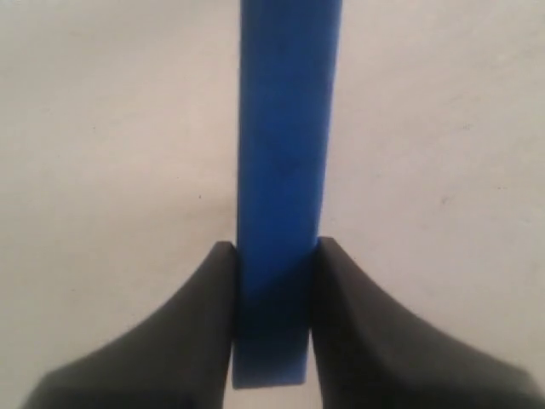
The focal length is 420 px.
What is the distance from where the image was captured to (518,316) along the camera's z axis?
0.21 m

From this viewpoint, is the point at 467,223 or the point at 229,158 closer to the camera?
the point at 467,223

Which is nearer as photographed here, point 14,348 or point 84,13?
point 14,348

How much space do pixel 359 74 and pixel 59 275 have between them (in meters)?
0.25

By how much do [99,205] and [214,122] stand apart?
4.05 inches

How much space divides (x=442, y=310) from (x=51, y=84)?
0.36m

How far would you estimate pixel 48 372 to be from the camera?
25.3 cm

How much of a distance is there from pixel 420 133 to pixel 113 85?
0.25 metres

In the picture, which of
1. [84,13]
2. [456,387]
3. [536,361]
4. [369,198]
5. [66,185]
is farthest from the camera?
[84,13]

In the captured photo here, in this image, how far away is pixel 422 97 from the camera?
283 millimetres

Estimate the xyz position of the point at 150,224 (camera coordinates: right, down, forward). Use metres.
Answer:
(-0.082, 0.027, 0.287)

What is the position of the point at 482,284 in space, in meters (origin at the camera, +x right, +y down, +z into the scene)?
(0.112, 0.052, 0.224)

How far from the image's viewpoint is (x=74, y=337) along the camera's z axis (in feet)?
0.86

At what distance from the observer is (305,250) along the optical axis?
0.11 metres

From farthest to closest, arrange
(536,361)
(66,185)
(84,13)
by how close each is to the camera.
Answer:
(84,13), (66,185), (536,361)

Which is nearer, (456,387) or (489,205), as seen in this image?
(456,387)

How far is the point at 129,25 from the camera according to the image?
1.279 ft

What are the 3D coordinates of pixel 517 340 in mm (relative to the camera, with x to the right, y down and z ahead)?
(122, 76, 209)

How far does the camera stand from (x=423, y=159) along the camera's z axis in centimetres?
26.3

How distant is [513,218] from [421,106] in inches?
3.58

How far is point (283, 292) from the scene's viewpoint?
3.44 inches

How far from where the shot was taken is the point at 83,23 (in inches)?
16.04

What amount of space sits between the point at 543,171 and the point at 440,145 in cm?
5.7
